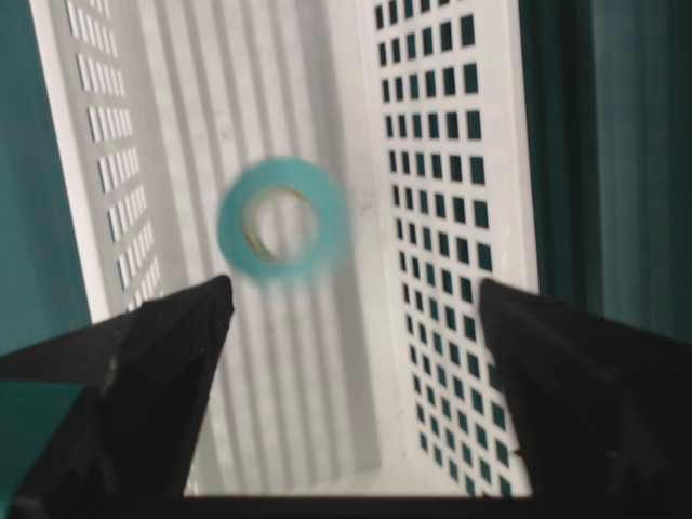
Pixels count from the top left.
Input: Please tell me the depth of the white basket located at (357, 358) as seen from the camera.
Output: Approx. 0.358 metres
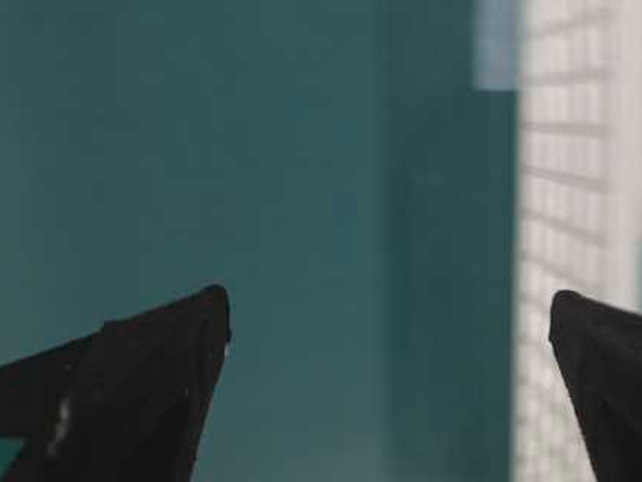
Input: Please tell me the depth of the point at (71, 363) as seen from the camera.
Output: Approx. 0.108 metres
